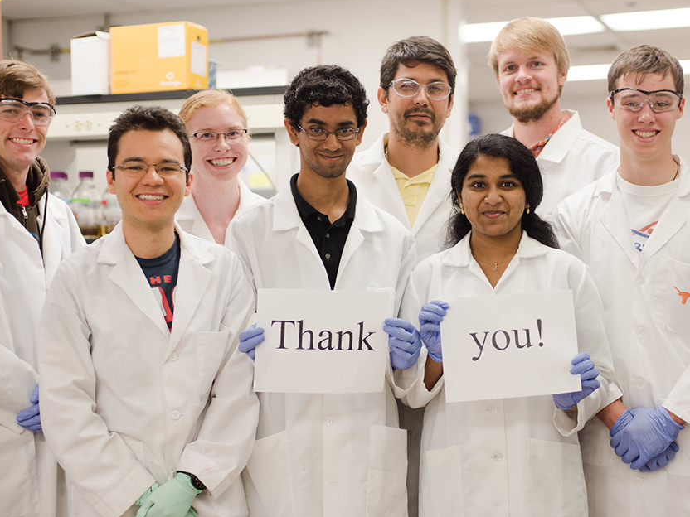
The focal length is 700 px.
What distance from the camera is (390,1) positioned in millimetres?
5148

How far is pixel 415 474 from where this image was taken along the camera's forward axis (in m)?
2.02

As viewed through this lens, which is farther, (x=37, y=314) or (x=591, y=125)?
(x=591, y=125)

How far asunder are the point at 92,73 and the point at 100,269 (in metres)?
2.40

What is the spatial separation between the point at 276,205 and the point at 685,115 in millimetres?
8952

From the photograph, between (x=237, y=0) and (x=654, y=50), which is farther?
(x=237, y=0)

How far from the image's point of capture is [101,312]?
5.55 ft

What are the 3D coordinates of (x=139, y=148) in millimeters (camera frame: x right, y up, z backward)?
(-511, 274, -1755)

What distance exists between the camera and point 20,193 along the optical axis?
2.14m

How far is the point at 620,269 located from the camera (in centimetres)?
189

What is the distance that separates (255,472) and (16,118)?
1214 millimetres

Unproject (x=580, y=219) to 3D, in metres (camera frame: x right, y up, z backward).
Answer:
(0.69, 0.11, -2.01)

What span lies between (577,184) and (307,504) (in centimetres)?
143

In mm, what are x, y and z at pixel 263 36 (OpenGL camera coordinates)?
(-636, 1737, -5441)

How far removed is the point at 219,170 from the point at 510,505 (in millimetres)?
1474

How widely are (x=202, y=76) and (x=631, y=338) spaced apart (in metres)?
2.73

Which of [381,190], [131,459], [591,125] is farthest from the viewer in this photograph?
[591,125]

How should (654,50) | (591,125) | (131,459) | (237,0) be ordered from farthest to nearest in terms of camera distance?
(591,125), (237,0), (654,50), (131,459)

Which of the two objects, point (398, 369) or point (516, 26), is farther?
point (516, 26)

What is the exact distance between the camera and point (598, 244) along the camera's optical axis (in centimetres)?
194

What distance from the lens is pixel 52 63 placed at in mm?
5922

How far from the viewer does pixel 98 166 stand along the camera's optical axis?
3992 millimetres

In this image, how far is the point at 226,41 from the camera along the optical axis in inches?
220
